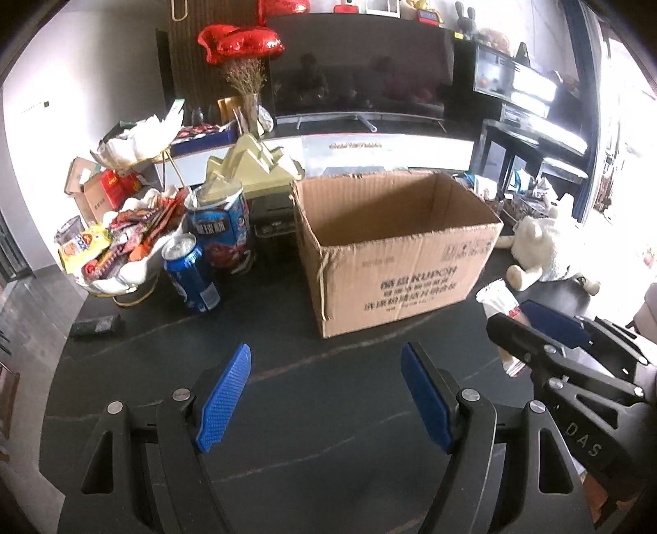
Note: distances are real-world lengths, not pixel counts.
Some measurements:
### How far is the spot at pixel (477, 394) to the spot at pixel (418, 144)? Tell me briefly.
Approximately 149.1 cm.

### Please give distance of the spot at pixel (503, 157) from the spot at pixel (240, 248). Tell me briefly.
My estimate is 208.1 cm.

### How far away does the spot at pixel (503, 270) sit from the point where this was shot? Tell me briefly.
39.8 cm from the camera.

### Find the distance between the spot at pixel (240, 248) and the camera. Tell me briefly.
37.8 cm from the camera.

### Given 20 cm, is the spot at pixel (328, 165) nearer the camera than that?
No.

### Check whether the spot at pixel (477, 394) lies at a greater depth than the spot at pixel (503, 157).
No.

